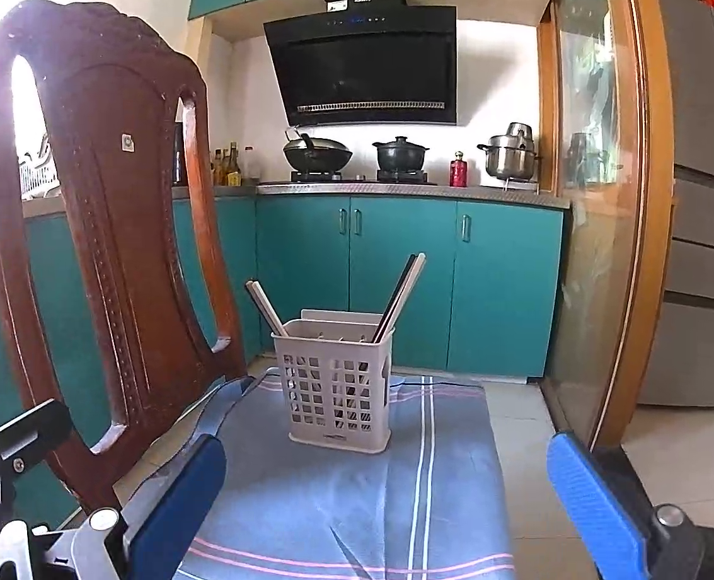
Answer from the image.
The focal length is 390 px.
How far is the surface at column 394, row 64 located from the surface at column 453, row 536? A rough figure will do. 184cm
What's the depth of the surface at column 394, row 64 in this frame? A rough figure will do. 161cm
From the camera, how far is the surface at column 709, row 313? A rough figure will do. 106cm
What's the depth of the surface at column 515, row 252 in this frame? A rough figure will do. 141cm
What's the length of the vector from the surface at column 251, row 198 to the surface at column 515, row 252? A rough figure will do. 109cm
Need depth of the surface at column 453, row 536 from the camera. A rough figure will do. 31cm
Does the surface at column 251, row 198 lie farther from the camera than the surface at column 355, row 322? yes
